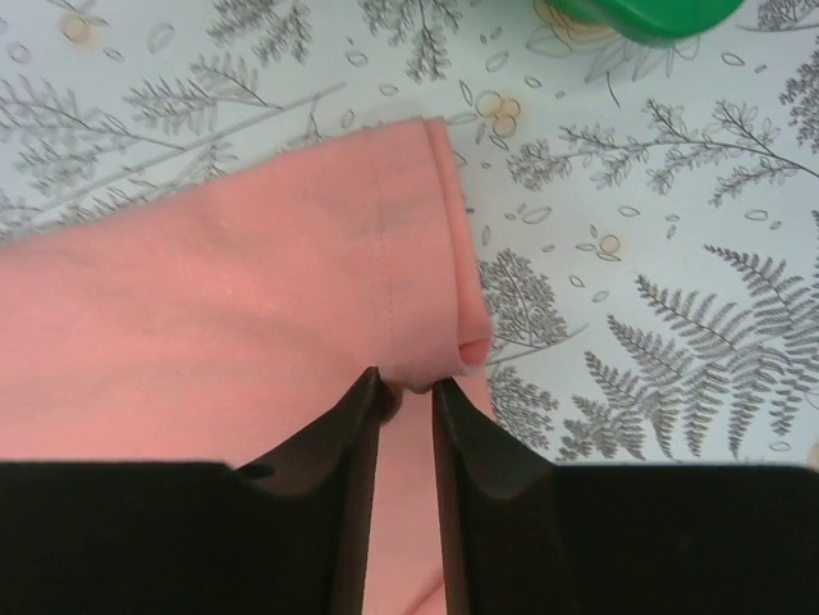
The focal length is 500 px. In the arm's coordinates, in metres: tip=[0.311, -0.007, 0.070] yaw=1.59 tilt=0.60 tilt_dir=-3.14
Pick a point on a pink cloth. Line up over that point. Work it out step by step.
Pink cloth: at (192, 326)
Spot straight below the gripper: (405, 367)
Error right in the picture ≈ -0.082 m
Error up in the picture ≈ 0.002 m
Picture right, in the arm's axes = (cos(yaw), sin(yaw)) = (cos(1.59), sin(1.59)) = (-0.019, 1.000)
Picture up, in the arm's axes = (-sin(yaw), cos(yaw)) = (-1.000, -0.019)
Move = error right × picture right + error up × picture up = -0.082 × (-0.019, 1.000) + 0.002 × (-1.000, -0.019) = (0.000, -0.082) m
Goal = tip + move = (0.311, -0.007) + (0.000, -0.082) = (0.311, -0.089) m
Length of the move = √(0.000² + (-0.082)²) = 0.082 m
Lined up to begin with (within 0.02 m)? 0.082 ≥ 0.02, so no
